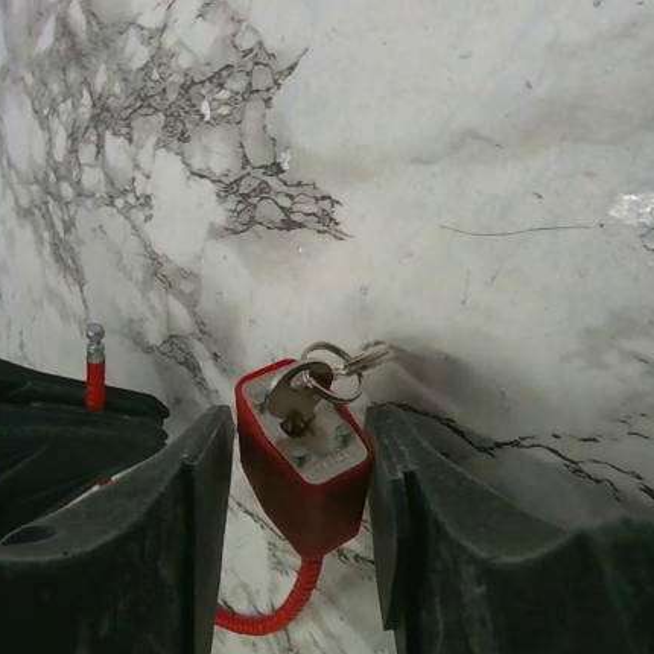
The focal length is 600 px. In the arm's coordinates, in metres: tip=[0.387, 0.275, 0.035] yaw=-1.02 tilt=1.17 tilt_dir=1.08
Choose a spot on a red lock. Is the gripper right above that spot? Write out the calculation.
Red lock: at (311, 479)
Going straight down, the gripper lands at: (300, 415)
Offset right in the picture ≈ 0.021 m
Offset up in the picture ≈ -0.011 m
Picture right, in the arm's axes = (cos(yaw), sin(yaw)) = (cos(-1.02), sin(-1.02)) = (0.523, -0.852)
Picture up, in the arm's axes = (-sin(yaw), cos(yaw)) = (0.852, 0.523)
Move = offset right × picture right + offset up × picture up = 0.021 × (0.523, -0.852) + (-0.011) × (0.852, 0.523) = (0.002, -0.024) m
Goal = tip + move = (0.387, 0.275) + (0.002, -0.024) = (0.389, 0.251) m
Distance to move = √(0.002² + (-0.024)²) = 0.024 m
Lined up (within 0.02 m)? 0.024 ≥ 0.02, so no
